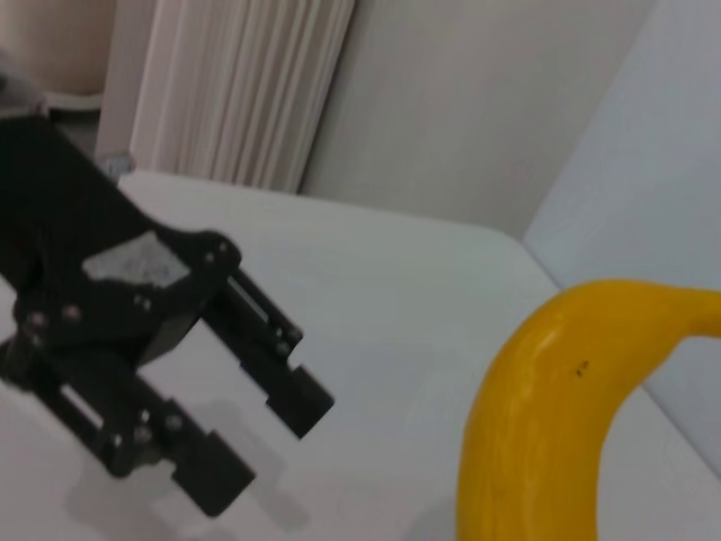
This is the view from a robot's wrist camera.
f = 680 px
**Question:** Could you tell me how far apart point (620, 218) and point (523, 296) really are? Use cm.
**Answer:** ~10.3 cm.

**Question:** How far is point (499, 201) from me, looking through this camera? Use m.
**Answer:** ~1.072 m.

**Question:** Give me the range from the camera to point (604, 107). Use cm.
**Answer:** ~60.0 cm.

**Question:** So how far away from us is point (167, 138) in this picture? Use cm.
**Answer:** ~174.3 cm.

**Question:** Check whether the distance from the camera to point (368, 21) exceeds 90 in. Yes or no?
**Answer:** No.

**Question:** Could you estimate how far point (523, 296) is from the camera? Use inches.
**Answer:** ~22.2 in.

